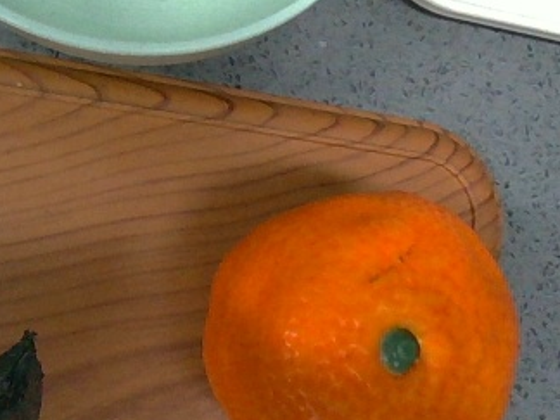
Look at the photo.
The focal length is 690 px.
How far back from the lens is the orange located at (x=362, y=344)?
Options: 5.3 inches | 8.6 inches
5.3 inches
So if I just push forward from here, do I pass within 2 inches of the orange located at (x=362, y=344)?
Options: Yes | No
Yes
